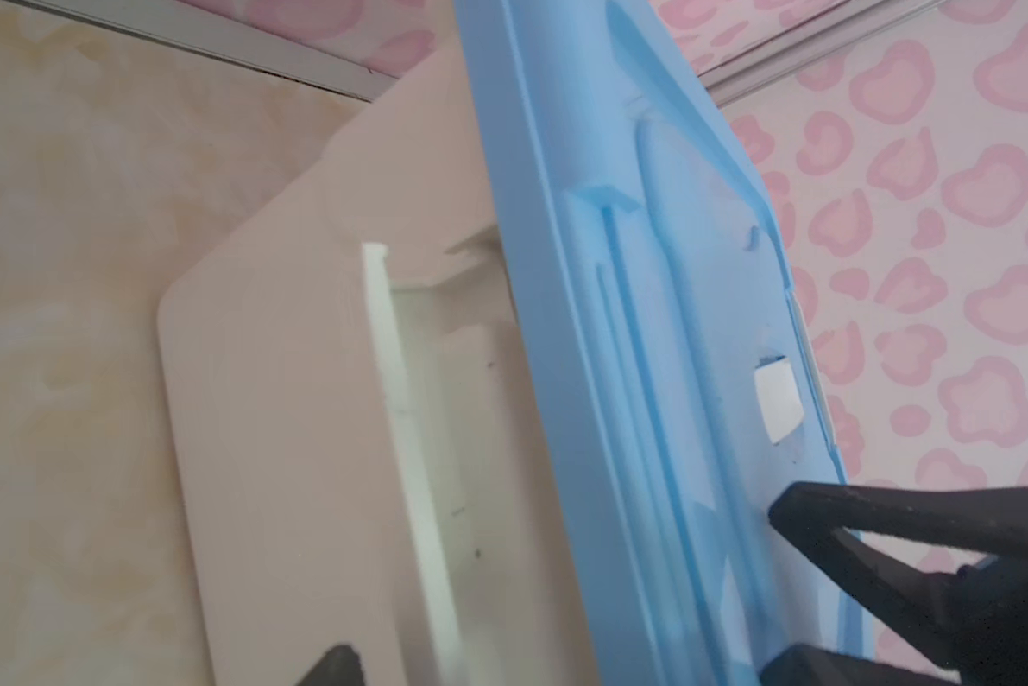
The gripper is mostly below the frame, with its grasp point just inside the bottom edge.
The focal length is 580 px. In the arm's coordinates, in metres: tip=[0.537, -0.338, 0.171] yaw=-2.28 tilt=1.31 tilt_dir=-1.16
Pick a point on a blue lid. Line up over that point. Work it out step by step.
Blue lid: pixel (684, 529)
Going straight down, the gripper lands at: (561, 681)
Error right in the picture ~ 0.007 m
Error up in the picture ~ 0.022 m
Picture right, in the arm's axes = (cos(yaw), sin(yaw)) = (cos(-2.28), sin(-2.28)) = (-0.651, -0.759)
Picture up, in the arm's axes = (-sin(yaw), cos(yaw)) = (0.759, -0.651)
Move = error right * picture right + error up * picture up = 0.007 * (-0.651, -0.759) + 0.022 * (0.759, -0.651) = (0.012, -0.020) m
Target = tip + move = (0.537, -0.338) + (0.012, -0.020) = (0.549, -0.358) m
Length of the move = sqrt(0.012**2 + (-0.020)**2) = 0.023 m
Lined up already (within 0.02 m)? 0.023 >= 0.02, so no
